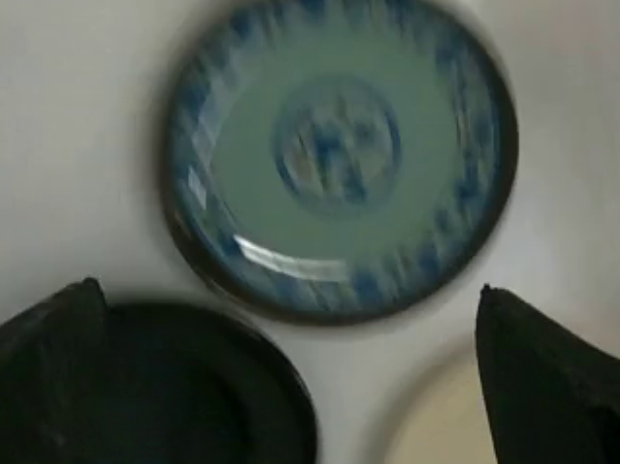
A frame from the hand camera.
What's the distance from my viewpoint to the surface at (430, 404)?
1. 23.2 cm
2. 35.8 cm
2
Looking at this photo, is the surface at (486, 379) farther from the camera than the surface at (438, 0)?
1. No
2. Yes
1
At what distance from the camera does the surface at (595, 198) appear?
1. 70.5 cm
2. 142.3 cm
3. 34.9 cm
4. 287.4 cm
3
